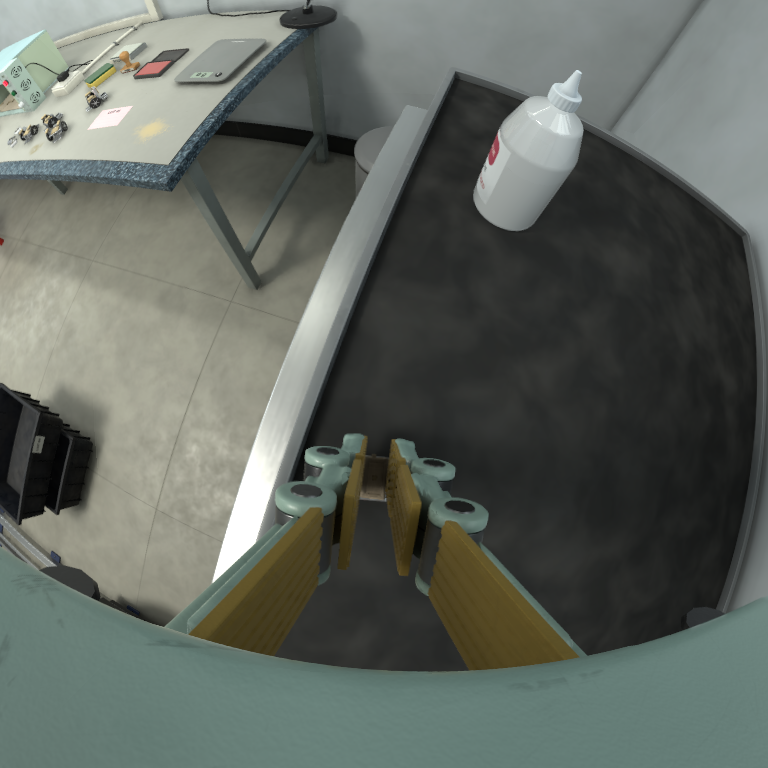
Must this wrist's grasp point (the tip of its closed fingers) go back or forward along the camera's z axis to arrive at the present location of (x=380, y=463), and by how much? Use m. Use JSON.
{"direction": "forward", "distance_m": 0.024}

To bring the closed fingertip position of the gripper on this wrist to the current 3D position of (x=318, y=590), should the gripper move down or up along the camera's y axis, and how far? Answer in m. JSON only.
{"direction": "down", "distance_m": 0.088}

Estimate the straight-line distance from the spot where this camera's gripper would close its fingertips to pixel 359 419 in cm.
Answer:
5.4

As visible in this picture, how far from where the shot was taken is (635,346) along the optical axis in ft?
0.86

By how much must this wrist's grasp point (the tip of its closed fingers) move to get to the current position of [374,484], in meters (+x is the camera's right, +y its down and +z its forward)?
(-0.002, 0.011, 0.021)

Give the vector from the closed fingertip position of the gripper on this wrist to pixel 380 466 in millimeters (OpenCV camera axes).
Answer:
(2, 0, 23)

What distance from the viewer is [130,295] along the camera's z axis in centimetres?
122.6

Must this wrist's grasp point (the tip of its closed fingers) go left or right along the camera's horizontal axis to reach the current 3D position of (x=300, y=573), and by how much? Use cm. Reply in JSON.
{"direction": "left", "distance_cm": 2.0}

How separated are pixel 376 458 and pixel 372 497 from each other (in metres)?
0.02

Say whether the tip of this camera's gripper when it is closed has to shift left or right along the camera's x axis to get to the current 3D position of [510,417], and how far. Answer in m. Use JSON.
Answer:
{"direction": "right", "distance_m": 0.092}

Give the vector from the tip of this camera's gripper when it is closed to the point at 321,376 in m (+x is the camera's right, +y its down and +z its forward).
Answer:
(-0.036, -0.054, 0.039)

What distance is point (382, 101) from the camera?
1.07 m

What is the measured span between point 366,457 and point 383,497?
26 millimetres

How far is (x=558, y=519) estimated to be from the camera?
0.23 meters

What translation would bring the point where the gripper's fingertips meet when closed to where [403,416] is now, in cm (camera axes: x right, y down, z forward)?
(1.7, -2.8, 4.8)

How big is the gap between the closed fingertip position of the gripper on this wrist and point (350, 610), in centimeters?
10.7

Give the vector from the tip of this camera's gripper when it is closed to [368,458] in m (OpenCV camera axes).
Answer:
(-0.005, -0.005, 0.023)

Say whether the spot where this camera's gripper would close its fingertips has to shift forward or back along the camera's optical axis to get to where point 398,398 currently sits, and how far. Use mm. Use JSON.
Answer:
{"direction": "forward", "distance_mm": 50}

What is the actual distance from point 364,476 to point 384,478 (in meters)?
0.01

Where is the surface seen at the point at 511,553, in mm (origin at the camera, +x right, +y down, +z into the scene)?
(89, 118, 229)
